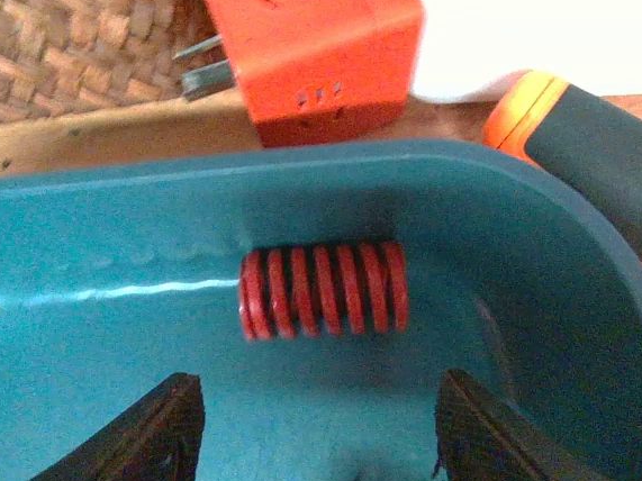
Q: Give the depth of the point at (332, 193) relative to the camera. Use a full sentence.
A: From where the picture was taken, the point at (332, 193) is about 12.0 cm away.
Q: the depth at the point at (579, 247)? Use a full sentence.
A: The distance from the camera to the point at (579, 247) is 10.3 cm.
Q: camera to the point at (549, 67) distance pls
Use a full sentence.
A: Seen from the camera, the point at (549, 67) lies at a depth of 15.4 cm.
Q: Range to the teal bin at (73, 233)? Use a full sentence.
A: From the viewpoint of this photo, the teal bin at (73, 233) is 13.1 cm away.
Q: Straight-line distance, the large spring at (323, 290) to the point at (579, 247)? Use a full sentence.
A: Measured in 3D, the distance from the large spring at (323, 290) to the point at (579, 247) is 7.0 cm.
Q: Next: the large spring at (323, 290) or the point at (178, 463), which is closer to the camera? Use a full sentence.
A: Comparing the large spring at (323, 290) with the point at (178, 463), the nearer to the camera is the point at (178, 463).
Q: The point at (407, 75) — depth? Use a full sentence.
A: Seen from the camera, the point at (407, 75) lies at a depth of 15.4 cm.
Q: At what distance from the camera does the point at (77, 51) appear? Use a full sentence.
A: Measured from the camera, the point at (77, 51) is 14.7 cm away.
